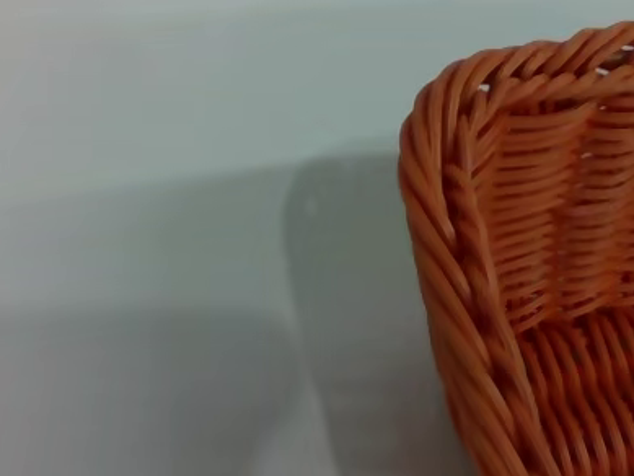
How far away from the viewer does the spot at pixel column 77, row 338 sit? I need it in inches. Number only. 11.8
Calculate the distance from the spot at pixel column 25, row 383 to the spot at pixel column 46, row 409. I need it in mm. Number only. 10
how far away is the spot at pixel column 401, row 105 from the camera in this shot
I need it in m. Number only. 0.366
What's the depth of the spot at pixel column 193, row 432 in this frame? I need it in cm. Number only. 29.3
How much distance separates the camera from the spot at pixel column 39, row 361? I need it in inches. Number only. 11.6
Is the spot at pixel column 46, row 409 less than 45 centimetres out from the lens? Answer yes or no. yes
